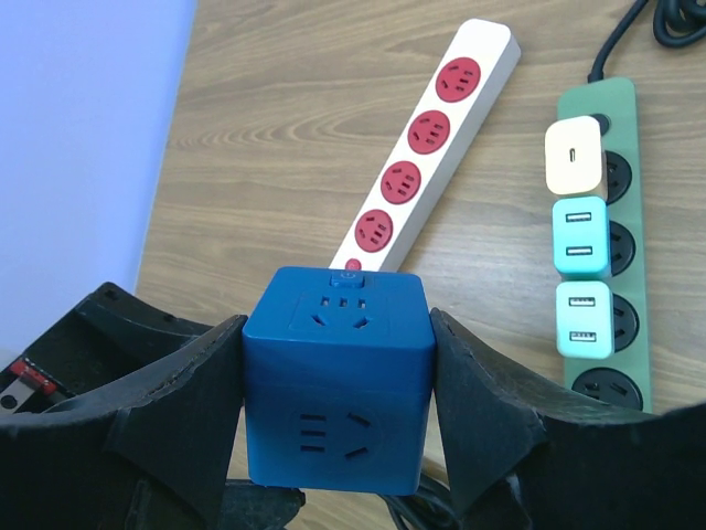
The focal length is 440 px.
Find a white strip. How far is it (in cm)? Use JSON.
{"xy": [491, 42], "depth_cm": 32.3}
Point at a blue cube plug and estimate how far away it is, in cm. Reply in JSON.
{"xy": [353, 304], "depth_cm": 14.8}
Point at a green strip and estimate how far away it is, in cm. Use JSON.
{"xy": [612, 97], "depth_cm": 27.1}
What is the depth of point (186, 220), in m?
0.562
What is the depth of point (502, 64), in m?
0.326
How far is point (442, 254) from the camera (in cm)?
35.4
